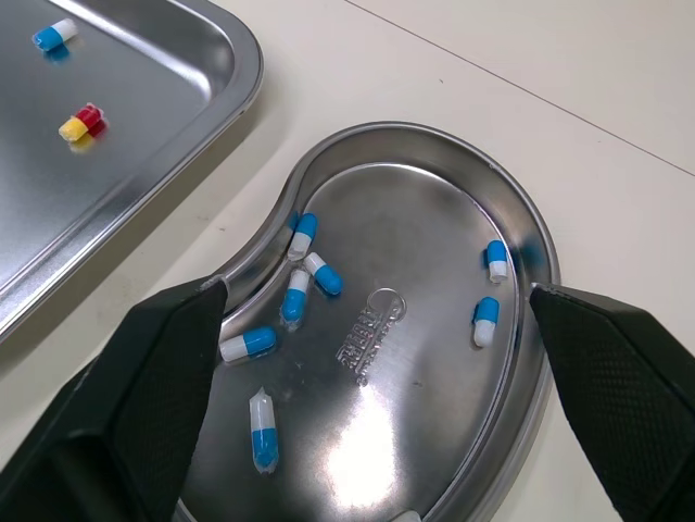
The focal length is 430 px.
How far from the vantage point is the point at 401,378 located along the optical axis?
15.9cm

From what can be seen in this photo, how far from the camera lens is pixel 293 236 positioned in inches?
6.63

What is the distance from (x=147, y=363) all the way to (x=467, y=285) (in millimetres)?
144

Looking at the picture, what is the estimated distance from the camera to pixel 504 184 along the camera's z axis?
188 mm

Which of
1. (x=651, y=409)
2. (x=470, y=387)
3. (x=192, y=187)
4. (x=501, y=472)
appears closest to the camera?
(x=651, y=409)

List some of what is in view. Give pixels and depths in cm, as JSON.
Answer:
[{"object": "steel tray", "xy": [153, 98], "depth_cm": 20.5}]

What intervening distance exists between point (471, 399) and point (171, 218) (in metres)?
0.141

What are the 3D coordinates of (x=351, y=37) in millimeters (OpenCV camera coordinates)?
(2, -131, 245)

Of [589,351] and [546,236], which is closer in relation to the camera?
[589,351]

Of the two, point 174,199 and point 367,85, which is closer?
point 174,199

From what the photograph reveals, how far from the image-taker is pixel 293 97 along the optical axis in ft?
0.708

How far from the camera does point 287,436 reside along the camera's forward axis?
14.1 cm

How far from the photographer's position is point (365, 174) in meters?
0.189

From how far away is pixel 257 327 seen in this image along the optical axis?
0.501 feet

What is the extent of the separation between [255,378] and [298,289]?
0.035 meters

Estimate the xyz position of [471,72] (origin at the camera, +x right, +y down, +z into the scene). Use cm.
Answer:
(7.2, -11.2, 24.7)

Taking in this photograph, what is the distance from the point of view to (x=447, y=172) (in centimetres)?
19.6
